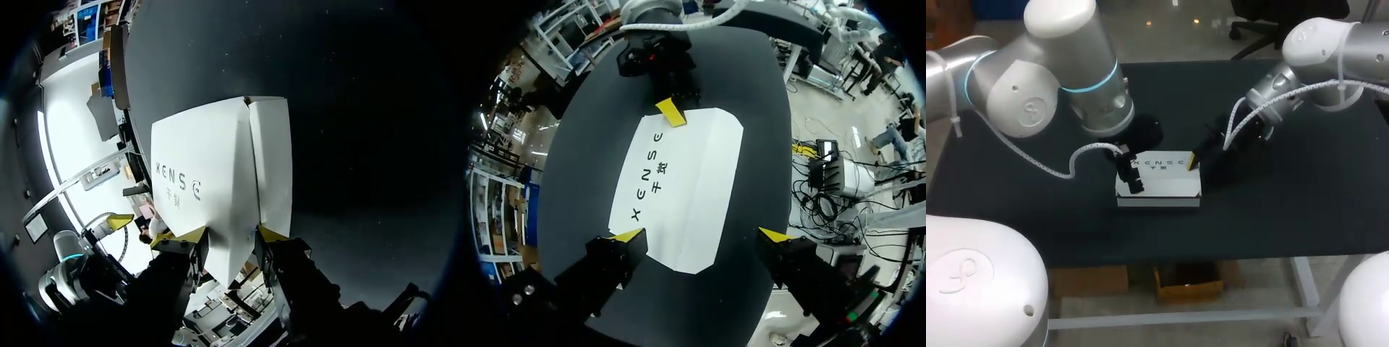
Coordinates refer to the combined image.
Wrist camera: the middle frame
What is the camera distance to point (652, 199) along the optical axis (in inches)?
6.95

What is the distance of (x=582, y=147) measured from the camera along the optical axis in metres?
0.297

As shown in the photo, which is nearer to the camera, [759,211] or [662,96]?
[662,96]

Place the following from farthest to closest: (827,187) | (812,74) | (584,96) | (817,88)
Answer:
1. (817,88)
2. (812,74)
3. (827,187)
4. (584,96)

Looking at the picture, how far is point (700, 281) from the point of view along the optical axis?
21.0 centimetres

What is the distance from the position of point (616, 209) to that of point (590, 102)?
0.375 meters

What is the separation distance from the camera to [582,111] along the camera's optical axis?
33.0cm

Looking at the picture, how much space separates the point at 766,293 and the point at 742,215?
0.154m

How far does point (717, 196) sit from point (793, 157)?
0.989m

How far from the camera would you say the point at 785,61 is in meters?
1.052

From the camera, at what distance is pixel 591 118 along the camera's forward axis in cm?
31.5

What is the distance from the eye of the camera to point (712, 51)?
1.046 feet

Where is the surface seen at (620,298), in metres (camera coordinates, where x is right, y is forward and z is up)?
(-0.170, 0.213, -0.253)

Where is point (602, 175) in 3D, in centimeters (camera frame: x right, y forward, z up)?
(-20.6, 27.1, 0.7)

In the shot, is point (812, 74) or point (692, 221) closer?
point (692, 221)

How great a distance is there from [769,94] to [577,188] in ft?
1.586

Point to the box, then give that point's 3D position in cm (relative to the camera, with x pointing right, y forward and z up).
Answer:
(679,181), at (-2.3, 16.7, -0.3)

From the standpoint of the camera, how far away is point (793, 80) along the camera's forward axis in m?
1.102
